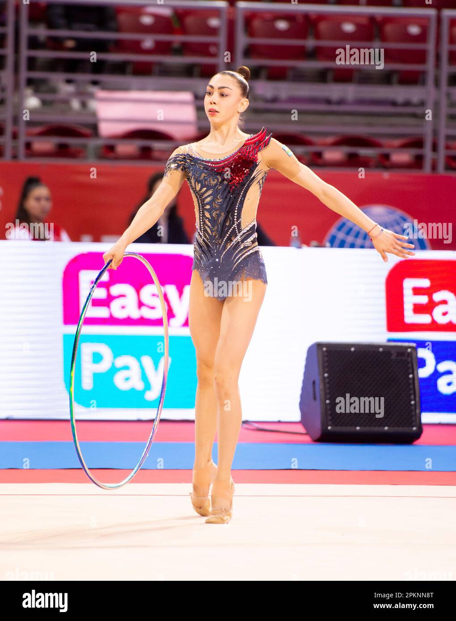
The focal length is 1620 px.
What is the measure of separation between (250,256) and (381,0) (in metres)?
13.3

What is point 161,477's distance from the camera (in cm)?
789

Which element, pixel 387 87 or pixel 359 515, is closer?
pixel 359 515

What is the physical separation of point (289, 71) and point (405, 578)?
14.4 meters

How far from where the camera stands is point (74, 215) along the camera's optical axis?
15.0 m

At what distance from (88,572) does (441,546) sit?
4.42 feet

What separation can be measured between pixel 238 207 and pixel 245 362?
455 centimetres

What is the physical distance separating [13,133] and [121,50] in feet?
4.88

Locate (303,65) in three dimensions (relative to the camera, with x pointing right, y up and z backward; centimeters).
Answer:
(79, 256, -1695)

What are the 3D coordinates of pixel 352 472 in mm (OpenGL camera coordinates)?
(635, -828, -8320)

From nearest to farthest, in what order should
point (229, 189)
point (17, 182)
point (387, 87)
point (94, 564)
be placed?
point (94, 564), point (229, 189), point (17, 182), point (387, 87)

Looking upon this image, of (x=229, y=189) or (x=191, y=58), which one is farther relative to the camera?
(x=191, y=58)

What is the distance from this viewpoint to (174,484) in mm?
7547

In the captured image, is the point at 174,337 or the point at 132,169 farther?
the point at 132,169

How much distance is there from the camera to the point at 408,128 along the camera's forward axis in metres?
17.5

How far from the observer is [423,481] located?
7.88 m

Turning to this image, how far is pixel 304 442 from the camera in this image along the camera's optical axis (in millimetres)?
9820

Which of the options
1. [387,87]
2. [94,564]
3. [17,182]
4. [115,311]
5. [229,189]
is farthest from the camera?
[387,87]

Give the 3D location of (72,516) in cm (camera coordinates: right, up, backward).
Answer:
(-59, -78, -613)

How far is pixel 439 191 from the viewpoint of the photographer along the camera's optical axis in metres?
15.3

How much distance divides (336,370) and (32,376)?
2209 mm

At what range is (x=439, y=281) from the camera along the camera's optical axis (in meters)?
11.1

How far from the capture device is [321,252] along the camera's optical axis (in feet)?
36.9
